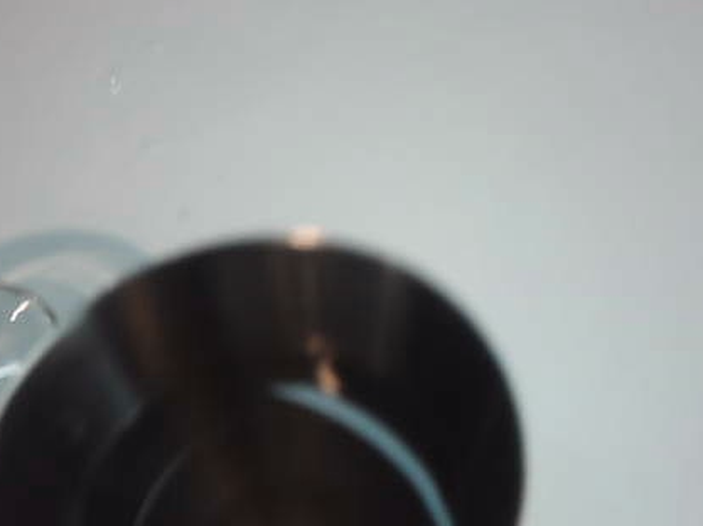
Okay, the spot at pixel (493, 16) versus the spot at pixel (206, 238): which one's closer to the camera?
spot at pixel (206, 238)
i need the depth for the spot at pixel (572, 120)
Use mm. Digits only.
278
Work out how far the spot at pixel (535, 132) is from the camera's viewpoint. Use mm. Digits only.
276
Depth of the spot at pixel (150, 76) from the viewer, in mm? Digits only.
317
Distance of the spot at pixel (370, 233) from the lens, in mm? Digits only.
250
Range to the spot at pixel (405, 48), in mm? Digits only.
316
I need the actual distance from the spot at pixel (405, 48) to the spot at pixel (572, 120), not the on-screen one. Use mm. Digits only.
77
